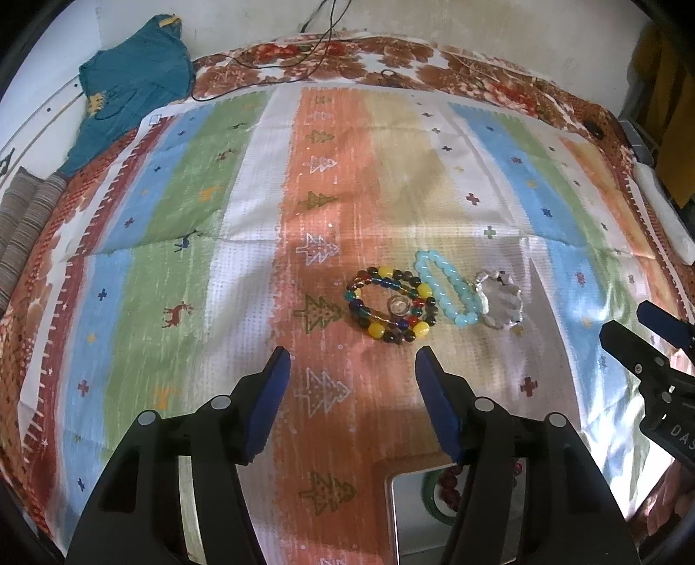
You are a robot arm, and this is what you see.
The distance of the metal tin located at [408, 513] from the striped cloth located at [261, 217] is about 31.2 centimetres.
In this image, the depth of the spot at [301, 240] is roughly 26.1 centimetres.
Between the metal tin located at [408, 513] and the striped cloth located at [261, 217], the greater distance from the camera belongs to the striped cloth.
From the spot at [473, 245] to the spot at [162, 95] it is 75.9 centimetres.
